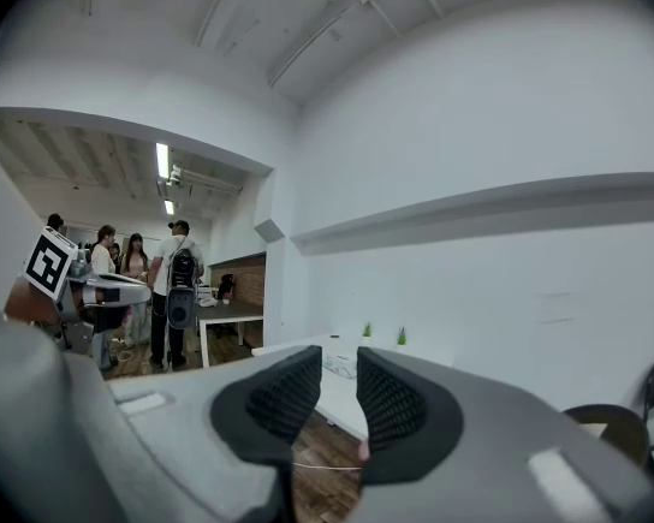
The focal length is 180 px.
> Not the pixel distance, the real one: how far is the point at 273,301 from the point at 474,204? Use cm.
164.8 centimetres
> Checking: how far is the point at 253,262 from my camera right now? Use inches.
The camera is 107.4 inches from the point at 253,262.
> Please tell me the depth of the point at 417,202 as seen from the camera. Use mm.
Roughly 764 millimetres.
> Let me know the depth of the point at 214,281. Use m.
Its depth is about 4.976 metres.
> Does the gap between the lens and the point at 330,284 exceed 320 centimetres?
no
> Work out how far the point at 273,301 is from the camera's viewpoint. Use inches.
Somewhere near 64.0 inches.
